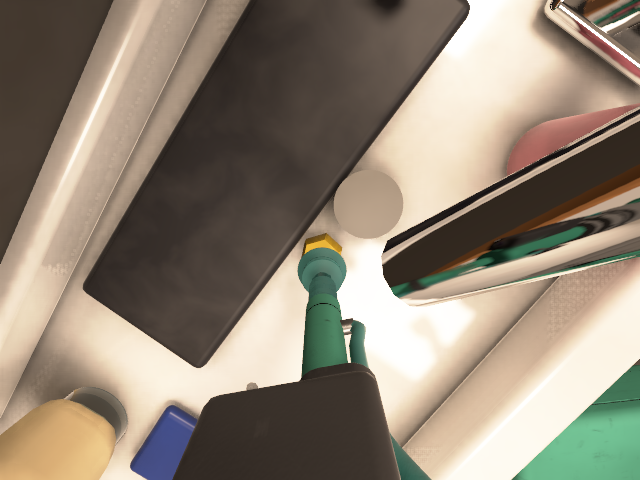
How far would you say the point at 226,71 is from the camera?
0.816ft

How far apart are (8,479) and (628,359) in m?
0.433

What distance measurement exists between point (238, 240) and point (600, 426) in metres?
0.399

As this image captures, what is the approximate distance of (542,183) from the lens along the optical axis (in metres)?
0.073

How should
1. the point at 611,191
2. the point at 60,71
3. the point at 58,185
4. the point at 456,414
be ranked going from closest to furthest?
1. the point at 611,191
2. the point at 60,71
3. the point at 58,185
4. the point at 456,414

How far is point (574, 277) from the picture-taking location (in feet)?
0.854

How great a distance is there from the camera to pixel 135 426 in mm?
350

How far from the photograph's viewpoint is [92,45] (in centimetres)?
21.1

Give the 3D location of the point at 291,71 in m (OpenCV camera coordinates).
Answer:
(-0.020, -0.120, 0.245)

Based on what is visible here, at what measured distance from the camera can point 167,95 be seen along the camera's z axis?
0.273 meters

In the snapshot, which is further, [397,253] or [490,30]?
[490,30]

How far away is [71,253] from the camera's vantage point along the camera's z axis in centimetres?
28.8

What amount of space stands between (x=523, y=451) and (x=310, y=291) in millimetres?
209

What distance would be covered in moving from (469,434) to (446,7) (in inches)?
12.02

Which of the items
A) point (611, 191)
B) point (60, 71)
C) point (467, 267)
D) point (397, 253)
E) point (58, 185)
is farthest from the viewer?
point (58, 185)

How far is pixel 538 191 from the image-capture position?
0.241 feet

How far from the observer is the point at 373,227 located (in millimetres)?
262

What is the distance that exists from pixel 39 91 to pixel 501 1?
0.302 meters

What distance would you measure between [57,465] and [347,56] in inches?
14.60

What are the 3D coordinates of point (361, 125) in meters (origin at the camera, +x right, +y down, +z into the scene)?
(0.030, -0.083, 0.250)

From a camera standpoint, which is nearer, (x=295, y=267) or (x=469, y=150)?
(x=469, y=150)

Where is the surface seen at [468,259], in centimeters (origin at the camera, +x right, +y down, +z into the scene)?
(3.9, 0.5, 9.0)

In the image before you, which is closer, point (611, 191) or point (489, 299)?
point (611, 191)
